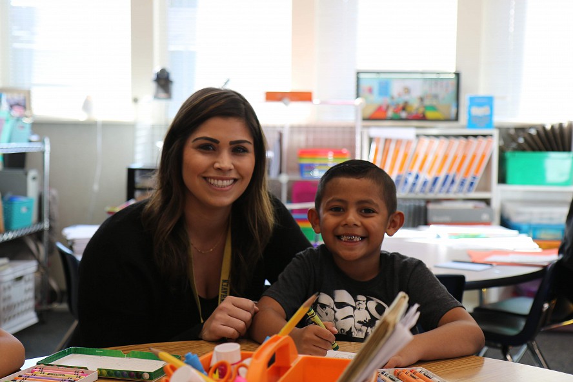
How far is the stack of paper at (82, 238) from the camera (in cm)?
303.1
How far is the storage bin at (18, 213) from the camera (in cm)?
376.6
